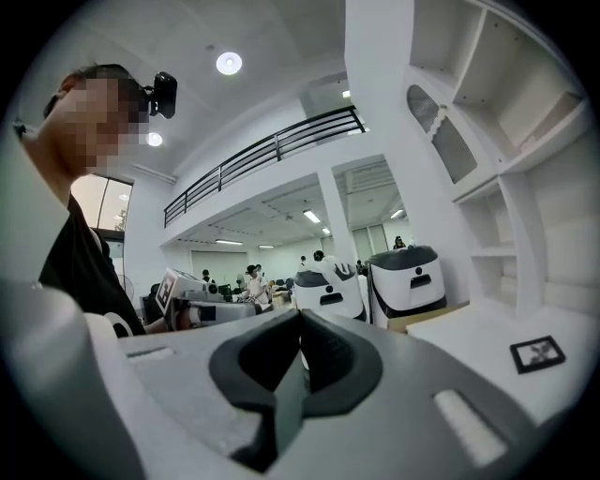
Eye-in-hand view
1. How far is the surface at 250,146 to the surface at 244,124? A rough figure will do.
4 feet.
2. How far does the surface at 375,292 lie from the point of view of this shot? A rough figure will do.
4 feet.
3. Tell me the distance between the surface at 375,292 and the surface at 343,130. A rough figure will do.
9 feet.
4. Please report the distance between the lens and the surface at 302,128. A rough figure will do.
8 feet.
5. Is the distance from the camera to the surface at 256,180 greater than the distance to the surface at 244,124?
No.
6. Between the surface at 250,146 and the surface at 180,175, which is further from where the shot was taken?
The surface at 180,175.
